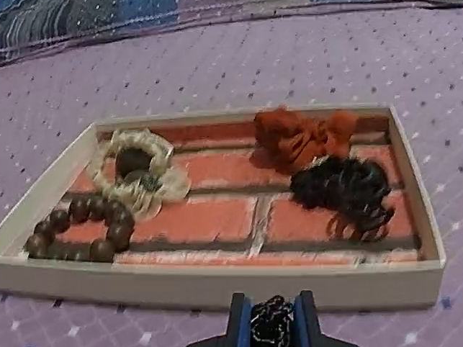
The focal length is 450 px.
In this photo, which edge of the cream scrunchie @ <164, 182> faces toward the orange scrunchie @ <292, 140>: left or right?
right
Would a hand coming straight in from the left edge of the frame pass the cream scrunchie @ <164, 182>'s horizontal position before reaching the orange scrunchie @ <292, 140>'s?
yes
